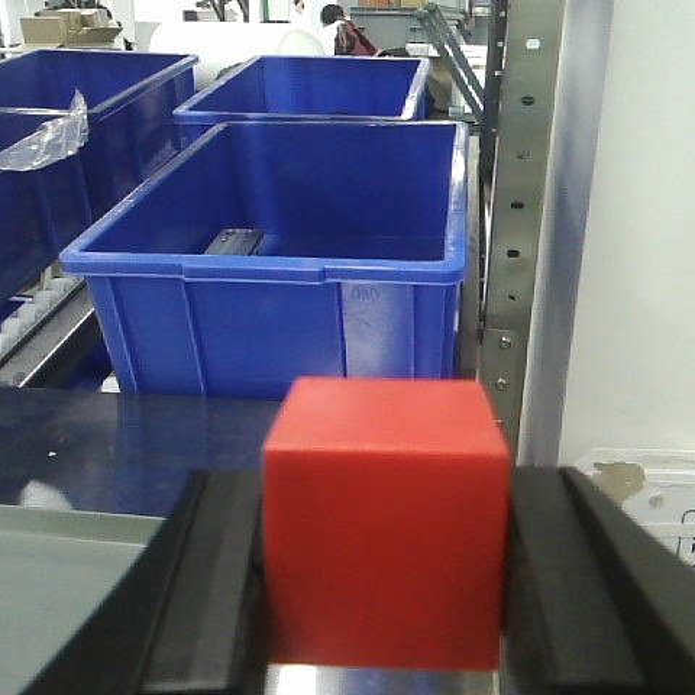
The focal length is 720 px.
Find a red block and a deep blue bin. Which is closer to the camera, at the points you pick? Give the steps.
Red block: pixel (387, 471), depth ≈ 9.0 cm
Deep blue bin: pixel (281, 87), depth ≈ 141.3 cm
Depths: 9.0 < 141.3
Answer: red block
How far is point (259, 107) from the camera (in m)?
1.350
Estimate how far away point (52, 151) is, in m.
0.854
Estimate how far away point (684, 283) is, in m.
0.790
